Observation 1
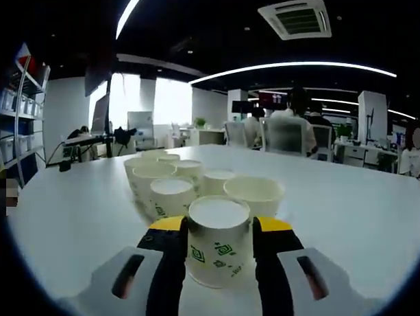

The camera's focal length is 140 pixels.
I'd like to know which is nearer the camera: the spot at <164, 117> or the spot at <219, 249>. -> the spot at <219, 249>
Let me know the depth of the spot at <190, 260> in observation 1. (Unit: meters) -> ~0.11 m
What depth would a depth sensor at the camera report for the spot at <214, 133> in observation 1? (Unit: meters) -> ~4.06 m
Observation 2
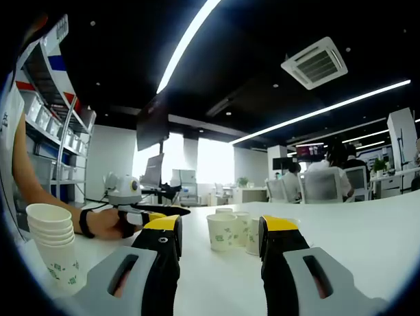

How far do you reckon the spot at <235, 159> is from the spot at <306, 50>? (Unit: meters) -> ~5.22 m
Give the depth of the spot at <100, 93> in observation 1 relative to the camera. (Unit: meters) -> ~3.17 m
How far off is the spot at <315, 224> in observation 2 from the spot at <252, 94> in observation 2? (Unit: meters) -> ~3.27 m
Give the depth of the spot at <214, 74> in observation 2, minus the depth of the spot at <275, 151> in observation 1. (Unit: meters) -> 1.31 m
